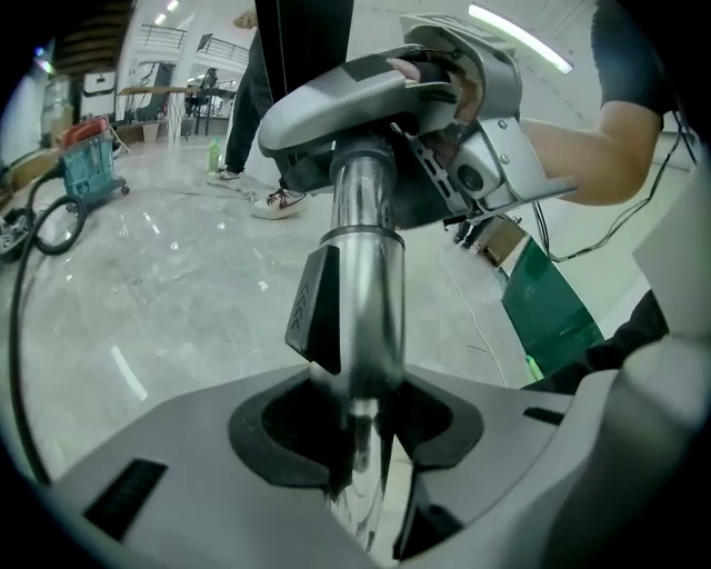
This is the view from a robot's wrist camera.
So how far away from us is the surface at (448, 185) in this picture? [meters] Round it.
0.09 m
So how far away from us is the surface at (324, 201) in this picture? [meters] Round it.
1.10 m
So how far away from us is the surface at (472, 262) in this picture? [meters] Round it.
1.71 m
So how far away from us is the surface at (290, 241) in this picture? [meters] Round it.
0.64 m
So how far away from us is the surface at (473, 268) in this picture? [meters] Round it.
1.56 m
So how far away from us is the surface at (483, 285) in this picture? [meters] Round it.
1.34 m
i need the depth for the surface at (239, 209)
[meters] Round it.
0.66 m
